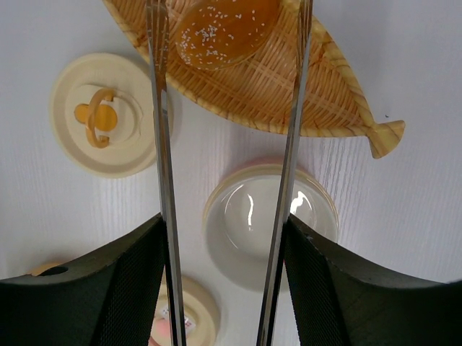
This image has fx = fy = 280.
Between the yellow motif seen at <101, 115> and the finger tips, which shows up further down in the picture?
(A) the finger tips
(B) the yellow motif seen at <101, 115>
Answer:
(A) the finger tips
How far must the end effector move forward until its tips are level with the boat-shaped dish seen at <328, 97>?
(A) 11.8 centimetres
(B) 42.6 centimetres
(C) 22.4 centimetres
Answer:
(A) 11.8 centimetres
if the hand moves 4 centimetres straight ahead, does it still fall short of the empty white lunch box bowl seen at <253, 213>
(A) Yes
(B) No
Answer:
(A) Yes
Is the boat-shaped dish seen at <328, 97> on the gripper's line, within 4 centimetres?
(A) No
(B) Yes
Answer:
(A) No
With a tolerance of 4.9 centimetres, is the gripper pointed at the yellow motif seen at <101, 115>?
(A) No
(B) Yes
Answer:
(A) No
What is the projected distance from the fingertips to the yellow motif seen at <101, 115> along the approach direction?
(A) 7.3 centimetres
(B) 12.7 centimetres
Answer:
(B) 12.7 centimetres
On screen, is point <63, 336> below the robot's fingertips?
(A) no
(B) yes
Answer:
(B) yes
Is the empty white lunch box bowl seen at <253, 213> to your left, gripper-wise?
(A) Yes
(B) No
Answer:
(B) No
